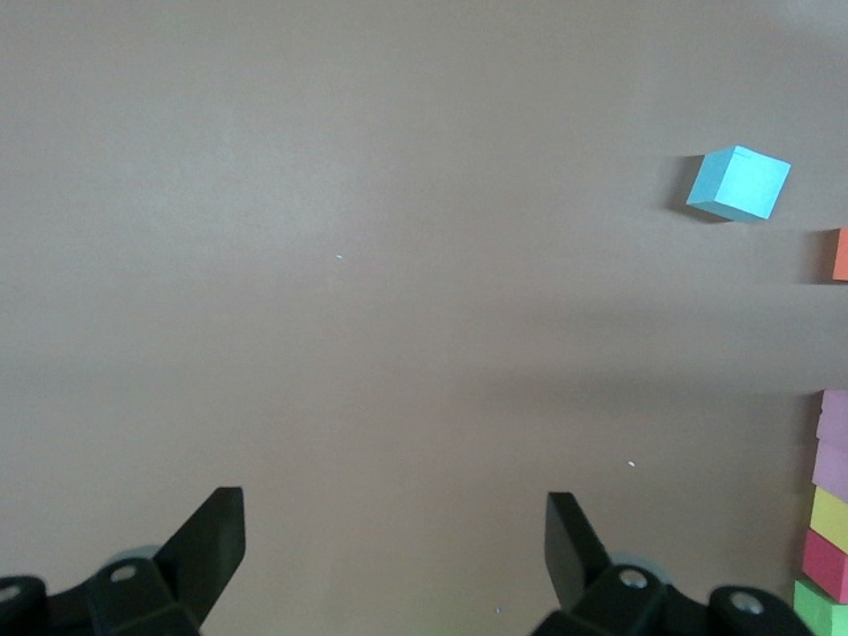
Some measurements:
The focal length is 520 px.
grip width for the light blue block - 83 millimetres
measured depth of the light blue block - 526 millimetres
